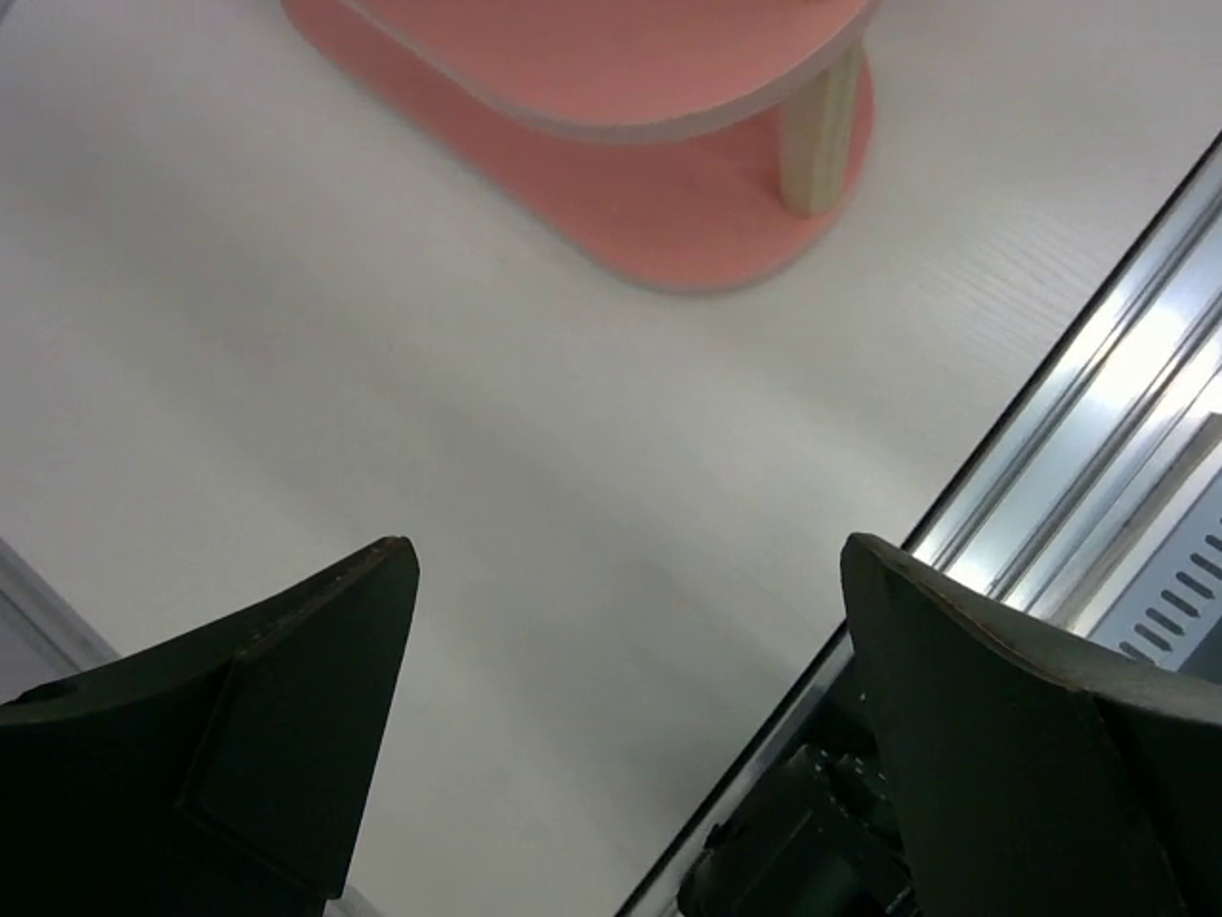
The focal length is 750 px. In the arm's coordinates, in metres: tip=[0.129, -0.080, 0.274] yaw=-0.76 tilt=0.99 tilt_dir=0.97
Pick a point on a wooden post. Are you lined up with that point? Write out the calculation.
Wooden post: at (816, 115)
Spot straight below the gripper: (744, 541)
Gap right in the image ~ 0.042 m
Gap up in the image ~ 0.161 m
Image right, in the arm's axes = (cos(yaw), sin(yaw)) = (cos(-0.76), sin(-0.76)) = (0.725, -0.689)
Image up, in the arm's axes = (-sin(yaw), cos(yaw)) = (0.689, 0.725)
Move = gap right * image right + gap up * image up = 0.042 * (0.725, -0.689) + 0.161 * (0.689, 0.725) = (0.141, 0.088) m
Goal = tip + move = (0.129, -0.080) + (0.141, 0.088) = (0.270, 0.008) m
Distance to move = sqrt(0.141**2 + 0.088**2) = 0.166 m
Lined up (within 0.02 m)? 0.166 >= 0.02, so no
